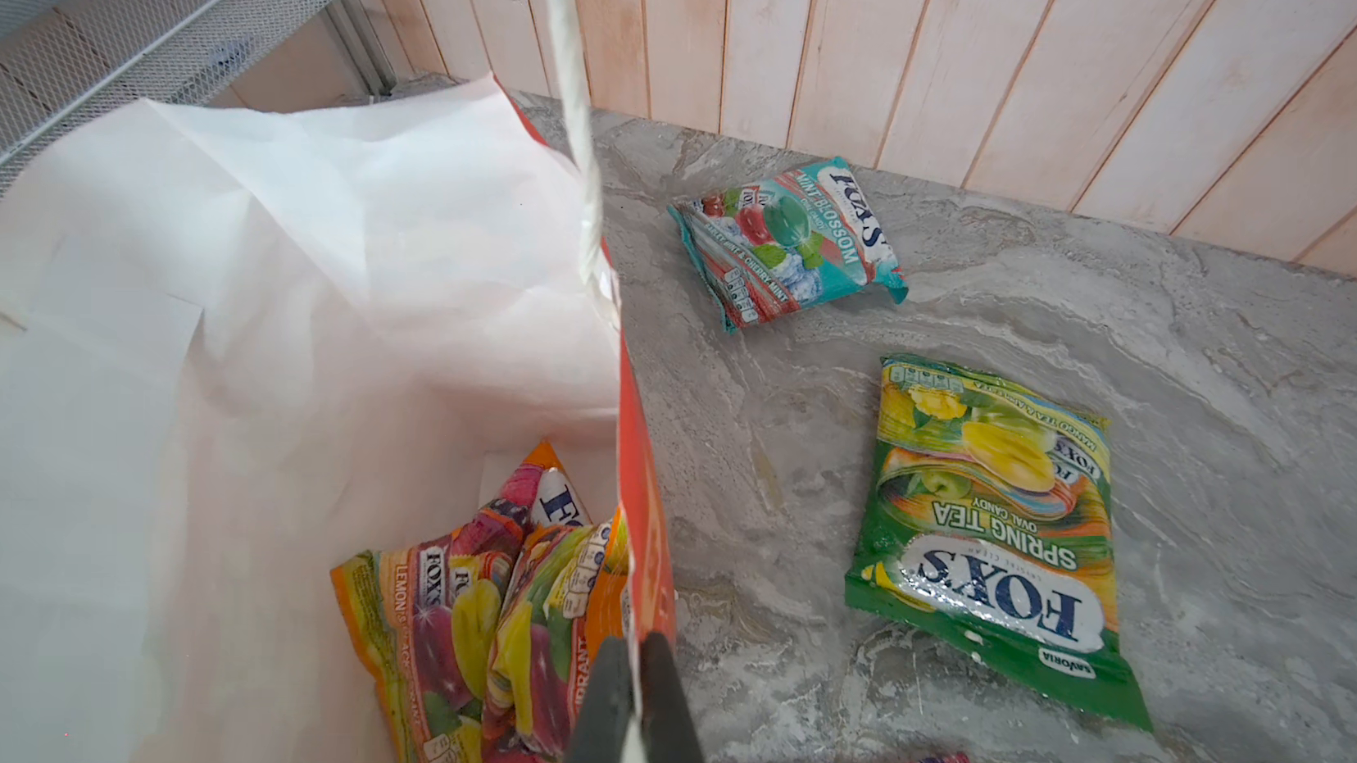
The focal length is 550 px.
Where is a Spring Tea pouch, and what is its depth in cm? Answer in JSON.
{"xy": [982, 556], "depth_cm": 28.3}
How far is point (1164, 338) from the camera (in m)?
0.367
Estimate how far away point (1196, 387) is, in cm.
34.9
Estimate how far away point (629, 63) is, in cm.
50.6
